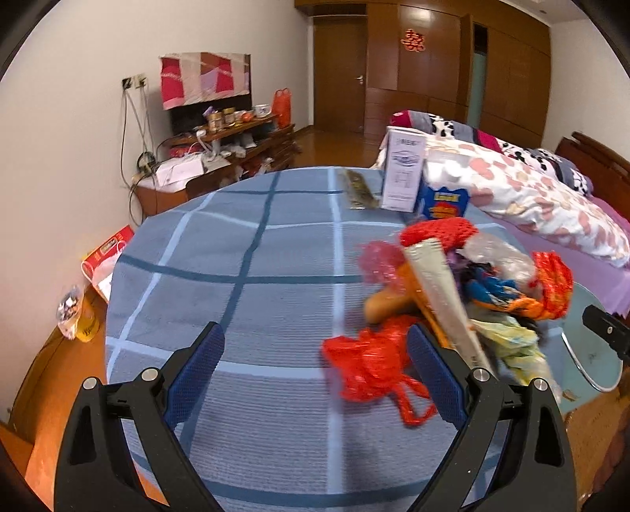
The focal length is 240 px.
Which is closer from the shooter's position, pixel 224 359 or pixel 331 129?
pixel 224 359

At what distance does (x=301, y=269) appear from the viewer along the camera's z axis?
27.1cm

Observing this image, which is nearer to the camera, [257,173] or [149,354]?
[149,354]

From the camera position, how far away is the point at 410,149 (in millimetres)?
301

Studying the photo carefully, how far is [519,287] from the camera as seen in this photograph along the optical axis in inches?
6.41

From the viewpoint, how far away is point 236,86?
1.473 metres

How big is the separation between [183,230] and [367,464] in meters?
0.321

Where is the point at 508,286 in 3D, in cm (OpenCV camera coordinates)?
(16.9, 2.4, 16.1)

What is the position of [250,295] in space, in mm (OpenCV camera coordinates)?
(-66, 37, 241)

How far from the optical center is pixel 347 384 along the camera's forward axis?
14.6 cm

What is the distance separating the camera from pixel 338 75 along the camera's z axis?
2961 mm

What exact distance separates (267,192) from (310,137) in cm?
333.2

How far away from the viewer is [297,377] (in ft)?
0.578

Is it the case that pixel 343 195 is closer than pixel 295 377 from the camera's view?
No

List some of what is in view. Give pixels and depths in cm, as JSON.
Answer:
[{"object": "crumpled red bag", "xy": [369, 362], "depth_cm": 14.6}, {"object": "cluttered wooden shelf", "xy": [221, 146], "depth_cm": 130.1}, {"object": "blue checked tablecloth", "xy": [236, 275], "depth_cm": 26.2}]

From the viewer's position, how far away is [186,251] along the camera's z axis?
0.273 metres

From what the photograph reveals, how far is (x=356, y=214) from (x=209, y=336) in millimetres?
307

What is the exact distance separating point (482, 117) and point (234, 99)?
307.2cm
